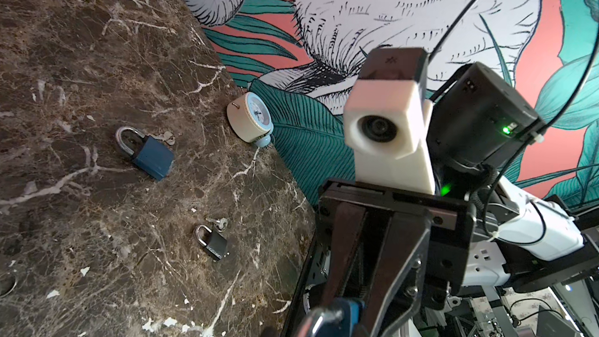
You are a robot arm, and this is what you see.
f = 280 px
Would shoving the padlock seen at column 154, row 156 leftward bring it closer to the middle of the picture? Return JSON.
=> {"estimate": "no"}
Which direction, right or left, would you tug the padlock to get it nearer the middle of the image? Return JSON.
=> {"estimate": "right"}
